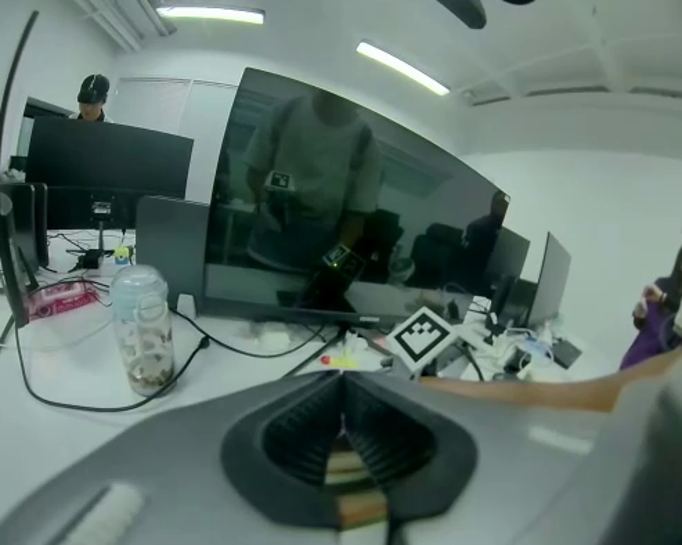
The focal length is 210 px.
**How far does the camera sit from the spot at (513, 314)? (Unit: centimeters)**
83.5 cm

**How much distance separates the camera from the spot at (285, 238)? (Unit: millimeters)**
308 mm

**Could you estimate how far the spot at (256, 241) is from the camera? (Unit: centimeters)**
29.6 cm

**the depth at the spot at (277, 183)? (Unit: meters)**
0.274 m

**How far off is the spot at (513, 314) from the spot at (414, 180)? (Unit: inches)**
36.9 in

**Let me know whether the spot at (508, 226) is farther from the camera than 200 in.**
no

